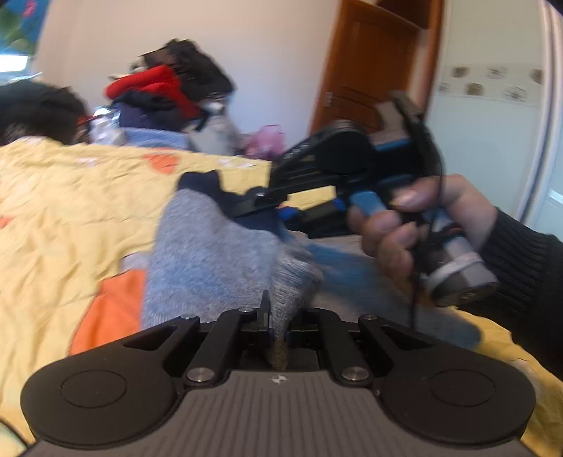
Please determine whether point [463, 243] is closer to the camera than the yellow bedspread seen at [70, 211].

yes

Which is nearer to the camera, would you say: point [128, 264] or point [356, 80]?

point [128, 264]

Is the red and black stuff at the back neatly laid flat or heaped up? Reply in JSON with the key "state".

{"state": "heaped up"}

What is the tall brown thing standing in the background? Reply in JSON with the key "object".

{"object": "wooden door"}

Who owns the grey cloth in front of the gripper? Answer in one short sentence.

I can't tell from the photo who owns it.

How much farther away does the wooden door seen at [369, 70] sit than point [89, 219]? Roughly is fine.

71 in

